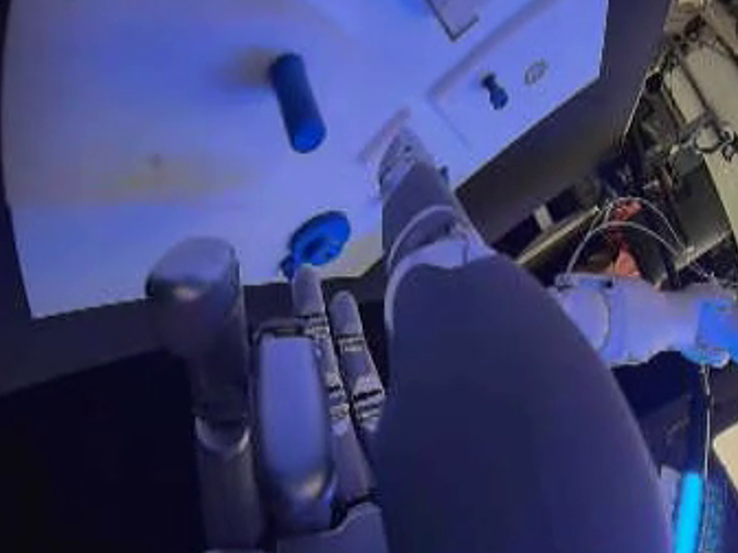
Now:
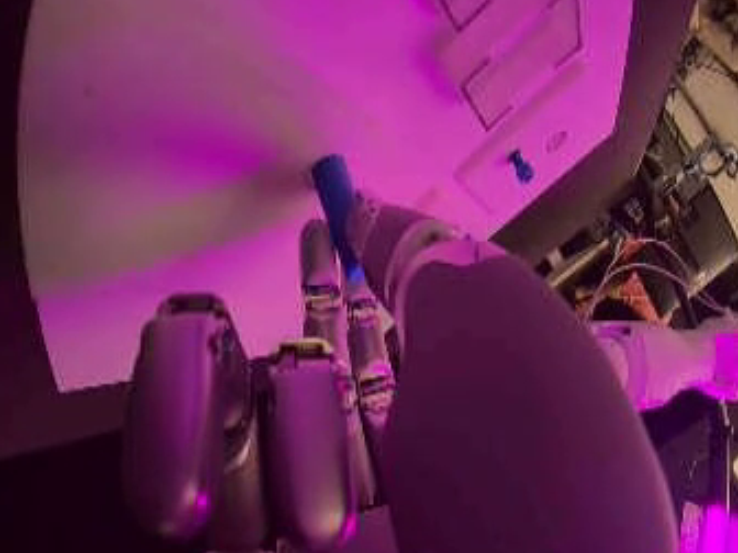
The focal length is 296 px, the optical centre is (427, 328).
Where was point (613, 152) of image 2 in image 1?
[600, 102]
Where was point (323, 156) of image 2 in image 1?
[284, 54]
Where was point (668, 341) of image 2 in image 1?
[651, 298]
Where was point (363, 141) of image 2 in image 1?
[328, 46]
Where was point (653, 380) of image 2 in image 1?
[633, 337]
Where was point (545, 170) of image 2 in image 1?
[524, 104]
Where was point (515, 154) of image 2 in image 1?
[489, 79]
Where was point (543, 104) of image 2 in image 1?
[517, 27]
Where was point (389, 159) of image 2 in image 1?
[356, 68]
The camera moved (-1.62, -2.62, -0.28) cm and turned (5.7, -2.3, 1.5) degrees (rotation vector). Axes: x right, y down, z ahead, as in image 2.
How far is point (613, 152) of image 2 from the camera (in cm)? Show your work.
Match in image 1: (600, 102)
Lens distortion: too large to triangulate
Depth by eye ≈ 33.4 cm
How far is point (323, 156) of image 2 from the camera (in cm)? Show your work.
Match in image 1: (284, 54)
Lens distortion: too large to triangulate
Depth by eye ≈ 12.7 cm
